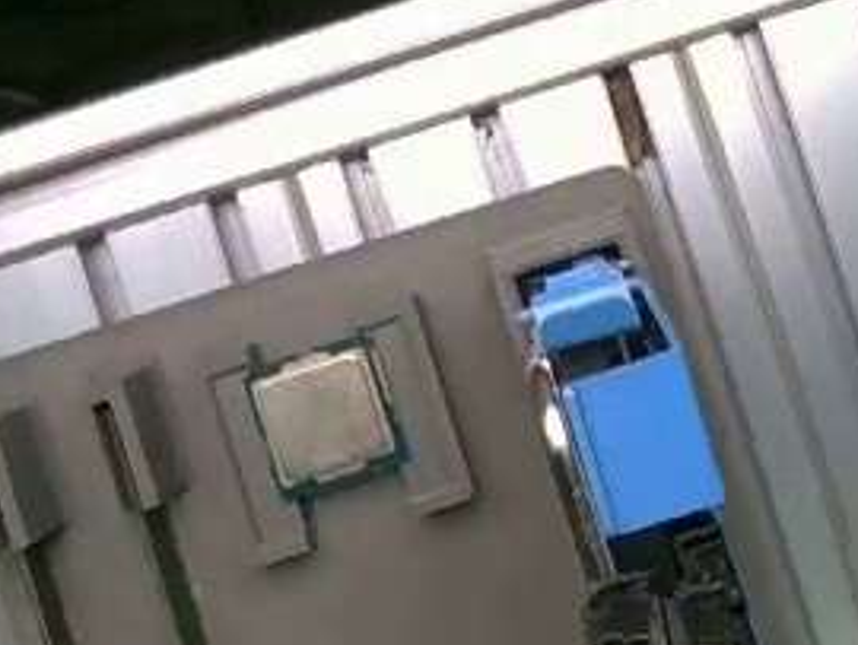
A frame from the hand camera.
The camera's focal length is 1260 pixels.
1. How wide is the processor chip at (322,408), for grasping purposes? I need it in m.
About 0.034 m, judging by the image.
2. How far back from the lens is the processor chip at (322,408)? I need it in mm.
The depth is 341 mm.
